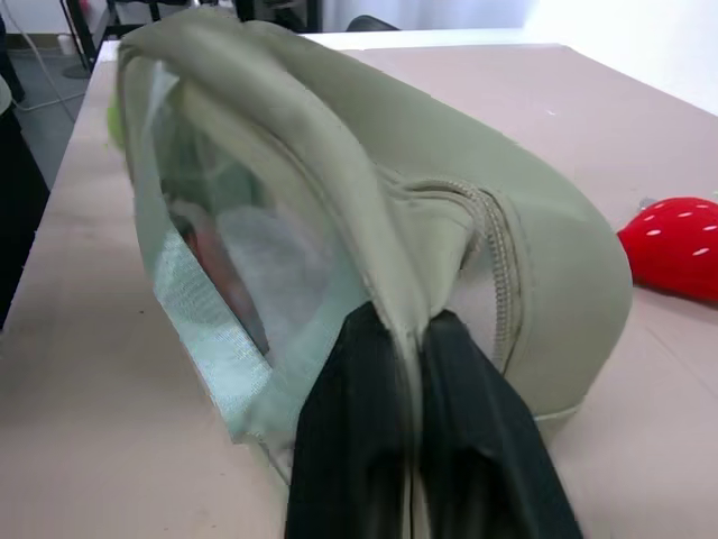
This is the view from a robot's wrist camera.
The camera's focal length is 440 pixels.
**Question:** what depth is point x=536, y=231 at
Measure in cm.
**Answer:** 10.6

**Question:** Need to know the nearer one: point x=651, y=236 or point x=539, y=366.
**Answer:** point x=539, y=366

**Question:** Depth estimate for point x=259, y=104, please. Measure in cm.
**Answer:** 11.6

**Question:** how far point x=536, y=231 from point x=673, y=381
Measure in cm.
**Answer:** 19.6

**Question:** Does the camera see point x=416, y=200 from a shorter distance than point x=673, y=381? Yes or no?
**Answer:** Yes

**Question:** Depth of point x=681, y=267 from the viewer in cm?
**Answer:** 27.5

